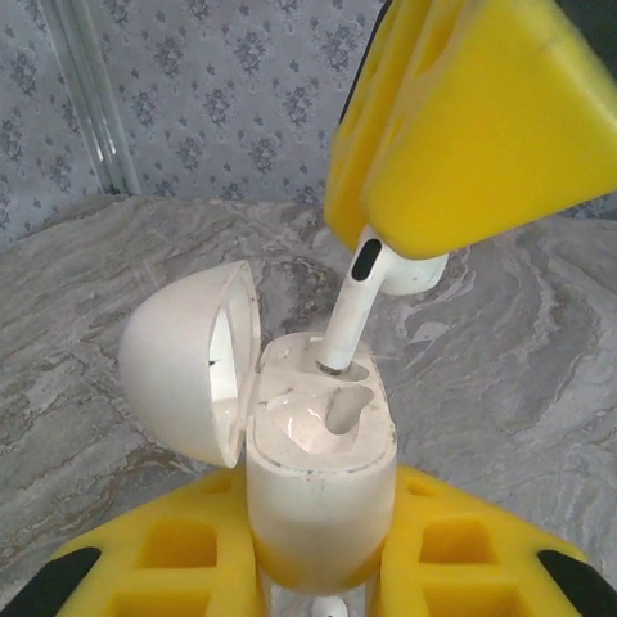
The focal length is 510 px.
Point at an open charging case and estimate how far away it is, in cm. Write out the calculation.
Position in the image: (316, 450)
Edge pixels: (170, 285), (382, 538)
Apparent size = sqrt((382 - 170)^2 + (538 - 285)^2) = 330 px
True size ≈ 4.6 cm
Distance from the camera = focal length * true size / apparent size = 510 * 4.6 / 330 = 7.1 cm
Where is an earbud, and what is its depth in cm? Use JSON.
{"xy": [348, 314], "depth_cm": 8.4}
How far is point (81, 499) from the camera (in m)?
0.29
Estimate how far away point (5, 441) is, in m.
0.34
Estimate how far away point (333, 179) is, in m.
0.10
